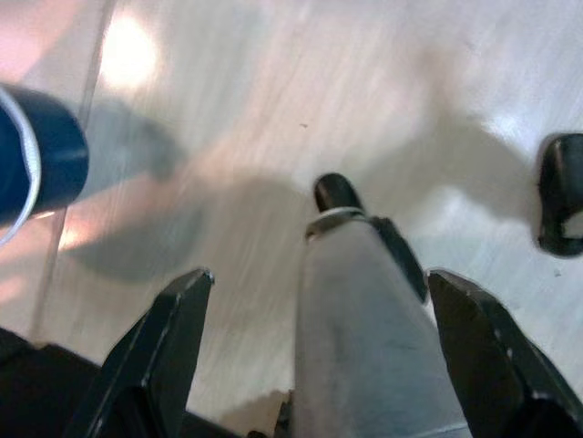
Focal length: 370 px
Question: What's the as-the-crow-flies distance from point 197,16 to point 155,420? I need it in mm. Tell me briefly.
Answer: Point 155,420 lies at a distance from point 197,16 of about 671 millimetres.

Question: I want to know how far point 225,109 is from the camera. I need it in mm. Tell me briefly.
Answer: In camera coordinates, point 225,109 has a depth of 636 millimetres.

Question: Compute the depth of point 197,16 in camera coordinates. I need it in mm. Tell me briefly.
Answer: In this image, the depth of point 197,16 is roughly 613 millimetres.

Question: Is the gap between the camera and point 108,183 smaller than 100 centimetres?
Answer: Yes.

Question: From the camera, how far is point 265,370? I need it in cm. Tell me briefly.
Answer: Along the camera's viewing axis, point 265,370 is 73.1 centimetres out.

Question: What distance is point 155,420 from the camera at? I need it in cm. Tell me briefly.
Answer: Point 155,420 is at a depth of 7.1 centimetres.

